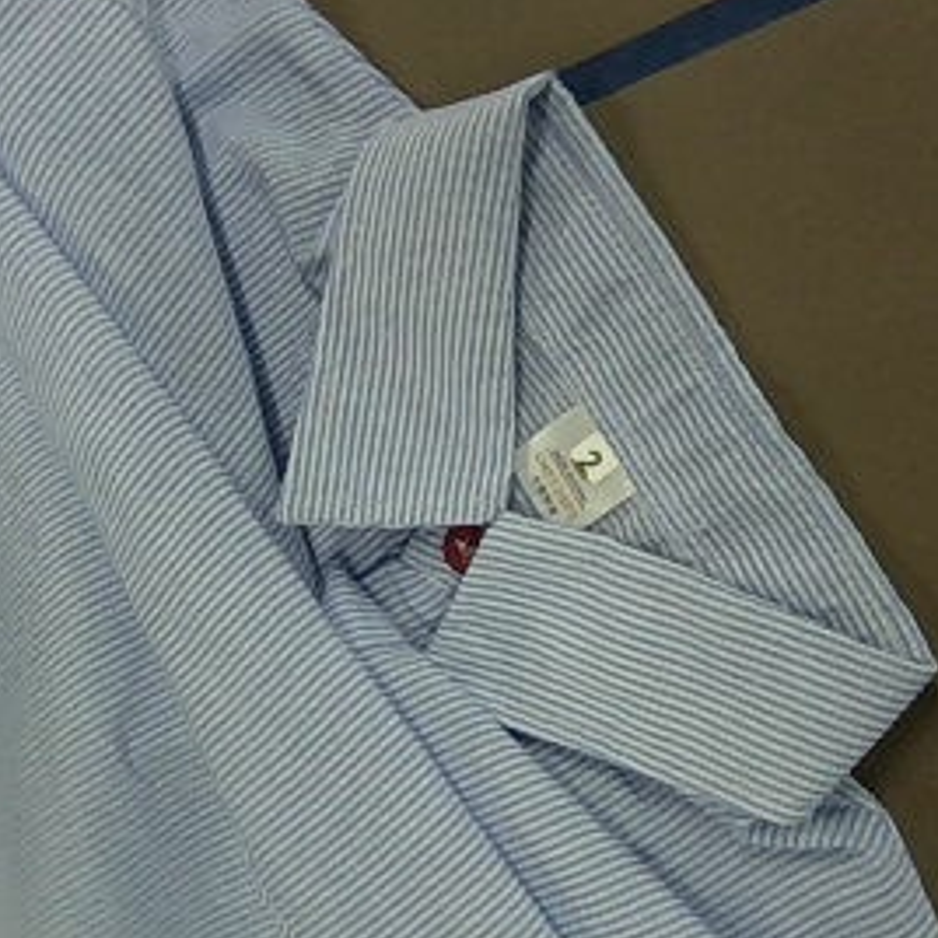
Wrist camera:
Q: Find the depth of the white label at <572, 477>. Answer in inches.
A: 15.0 in.
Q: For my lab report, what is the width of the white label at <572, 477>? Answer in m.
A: 0.021 m.
